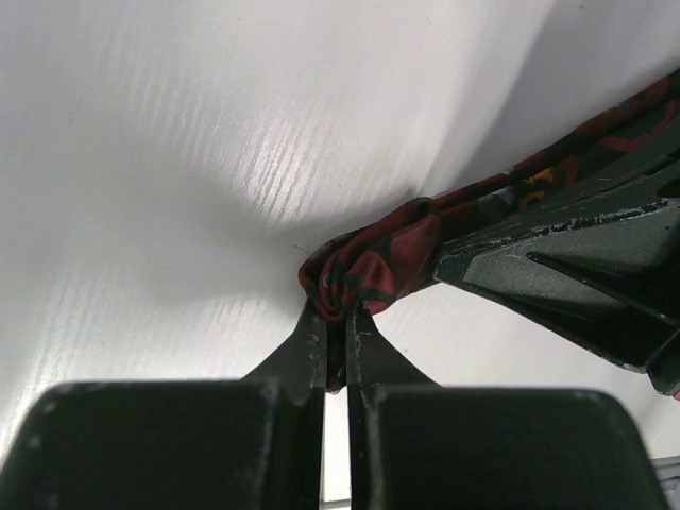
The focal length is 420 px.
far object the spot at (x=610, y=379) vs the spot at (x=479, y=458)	the spot at (x=610, y=379)
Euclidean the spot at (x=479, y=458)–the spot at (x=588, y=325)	15.0 centimeters
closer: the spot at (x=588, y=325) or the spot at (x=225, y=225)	the spot at (x=225, y=225)
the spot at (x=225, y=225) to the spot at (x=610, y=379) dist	35.4 centimeters
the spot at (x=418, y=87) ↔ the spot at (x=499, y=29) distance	4.0 centimeters
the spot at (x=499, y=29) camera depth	15.1 centimeters
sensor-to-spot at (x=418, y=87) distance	14.5 centimeters
